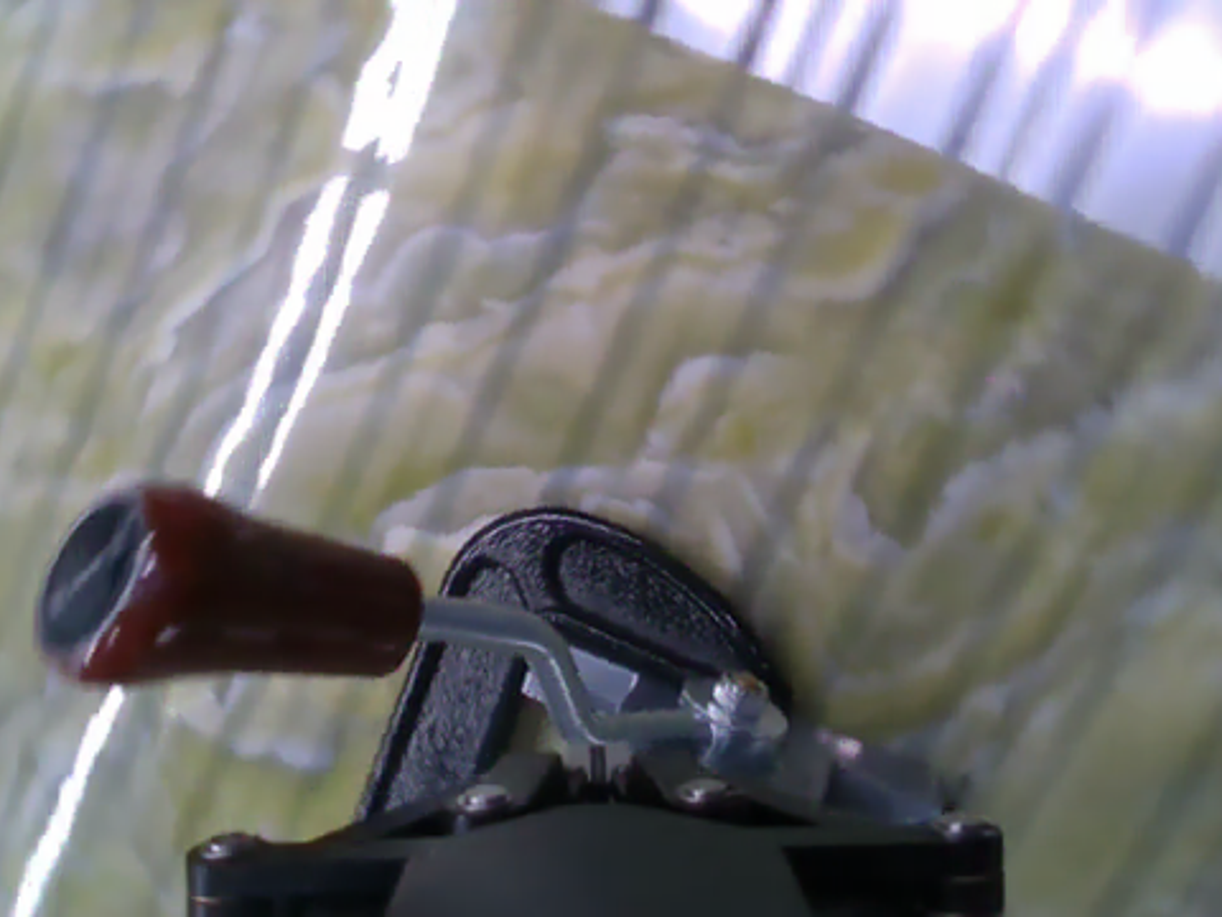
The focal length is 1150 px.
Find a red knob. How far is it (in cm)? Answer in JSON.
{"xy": [230, 587], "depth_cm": 22.8}
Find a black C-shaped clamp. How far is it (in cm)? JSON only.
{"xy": [556, 592], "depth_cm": 42.6}
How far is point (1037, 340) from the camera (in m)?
0.392
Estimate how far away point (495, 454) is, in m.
0.444
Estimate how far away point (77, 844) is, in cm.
50.2
